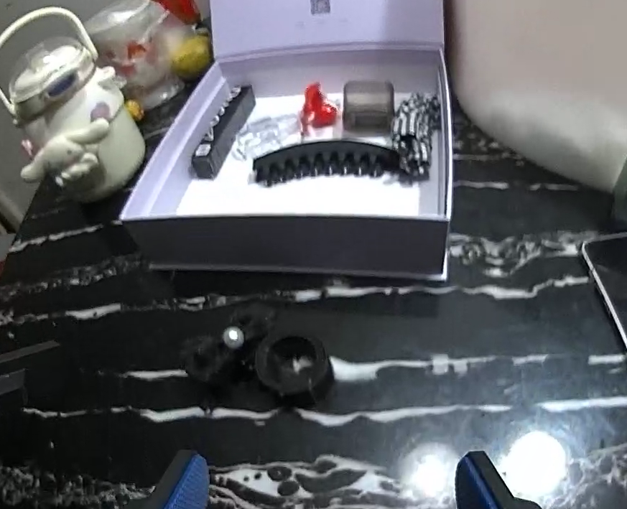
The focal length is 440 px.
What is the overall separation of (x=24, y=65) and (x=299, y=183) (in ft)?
0.918

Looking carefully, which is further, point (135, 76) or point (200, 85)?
point (135, 76)

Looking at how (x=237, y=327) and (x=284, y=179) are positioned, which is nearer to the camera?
(x=237, y=327)

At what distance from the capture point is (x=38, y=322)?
0.333 m

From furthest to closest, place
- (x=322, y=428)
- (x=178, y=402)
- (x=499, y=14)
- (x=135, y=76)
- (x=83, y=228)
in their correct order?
(x=135, y=76)
(x=83, y=228)
(x=499, y=14)
(x=178, y=402)
(x=322, y=428)

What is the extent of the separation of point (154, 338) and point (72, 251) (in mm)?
153

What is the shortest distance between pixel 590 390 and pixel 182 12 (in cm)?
64.6

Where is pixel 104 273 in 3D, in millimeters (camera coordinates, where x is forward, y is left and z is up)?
(349, 178, -10)

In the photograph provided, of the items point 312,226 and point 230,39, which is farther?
point 230,39

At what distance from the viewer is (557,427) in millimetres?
212

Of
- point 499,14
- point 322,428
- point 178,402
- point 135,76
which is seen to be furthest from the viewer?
point 135,76

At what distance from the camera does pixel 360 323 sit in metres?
0.277

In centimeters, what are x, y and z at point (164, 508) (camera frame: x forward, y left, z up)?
(8.2, 3.4, -5.5)

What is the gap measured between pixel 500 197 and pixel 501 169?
0.117 feet

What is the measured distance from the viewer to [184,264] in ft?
1.077

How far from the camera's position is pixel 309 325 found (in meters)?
0.282

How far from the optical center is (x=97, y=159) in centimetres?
34.9

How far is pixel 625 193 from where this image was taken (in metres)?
0.266

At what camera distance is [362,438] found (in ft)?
0.759

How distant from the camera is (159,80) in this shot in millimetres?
490

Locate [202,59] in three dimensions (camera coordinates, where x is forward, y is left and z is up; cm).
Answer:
(49.4, 13.4, 24.2)

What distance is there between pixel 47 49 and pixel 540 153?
1.401 ft

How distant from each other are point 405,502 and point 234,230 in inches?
7.70
